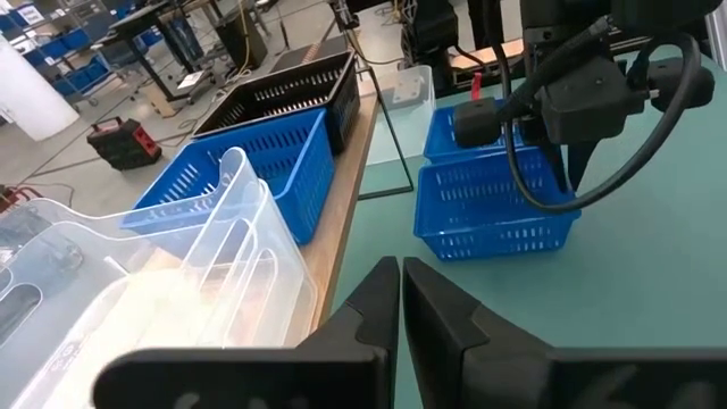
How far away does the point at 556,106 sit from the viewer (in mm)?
246

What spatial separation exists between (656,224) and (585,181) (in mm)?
85

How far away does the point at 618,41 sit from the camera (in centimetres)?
56.2

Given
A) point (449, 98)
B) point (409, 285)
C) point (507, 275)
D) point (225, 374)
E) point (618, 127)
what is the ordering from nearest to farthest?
point (225, 374) < point (409, 285) < point (618, 127) < point (507, 275) < point (449, 98)

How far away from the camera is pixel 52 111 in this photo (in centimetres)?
441.9

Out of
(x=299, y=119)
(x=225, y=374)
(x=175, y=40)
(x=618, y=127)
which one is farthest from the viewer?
(x=175, y=40)

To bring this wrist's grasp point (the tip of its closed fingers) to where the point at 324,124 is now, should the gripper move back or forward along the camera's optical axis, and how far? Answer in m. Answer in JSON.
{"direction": "forward", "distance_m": 0.188}

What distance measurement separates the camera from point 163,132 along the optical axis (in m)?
3.623

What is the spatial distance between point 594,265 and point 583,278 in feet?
0.064

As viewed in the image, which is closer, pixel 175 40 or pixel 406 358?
pixel 406 358

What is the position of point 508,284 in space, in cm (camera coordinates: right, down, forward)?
(14.0, 7.6, 36.2)

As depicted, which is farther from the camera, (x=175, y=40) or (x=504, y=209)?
(x=175, y=40)

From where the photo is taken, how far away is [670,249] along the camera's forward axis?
0.331 m

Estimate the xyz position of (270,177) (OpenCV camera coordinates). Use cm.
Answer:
(-9.4, -3.0, 36.1)

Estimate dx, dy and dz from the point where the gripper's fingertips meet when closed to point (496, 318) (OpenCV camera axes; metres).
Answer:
(0.014, 0.001, -0.042)

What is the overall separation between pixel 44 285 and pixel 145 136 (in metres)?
3.454

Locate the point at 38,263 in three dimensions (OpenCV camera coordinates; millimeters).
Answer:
(-209, 35, 231)

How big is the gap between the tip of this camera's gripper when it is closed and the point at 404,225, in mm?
359

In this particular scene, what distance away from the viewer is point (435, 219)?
0.432 meters

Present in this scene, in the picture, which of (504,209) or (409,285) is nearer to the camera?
(409,285)

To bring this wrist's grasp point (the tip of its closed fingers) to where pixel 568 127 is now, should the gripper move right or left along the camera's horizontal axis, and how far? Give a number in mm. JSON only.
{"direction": "right", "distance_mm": 126}

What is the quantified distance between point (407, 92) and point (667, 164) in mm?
374

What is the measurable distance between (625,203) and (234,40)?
457.5cm

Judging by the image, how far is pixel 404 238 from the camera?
0.453 metres

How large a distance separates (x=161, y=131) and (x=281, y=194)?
159.06 inches

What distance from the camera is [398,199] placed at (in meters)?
0.506

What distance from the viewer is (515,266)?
1.225ft
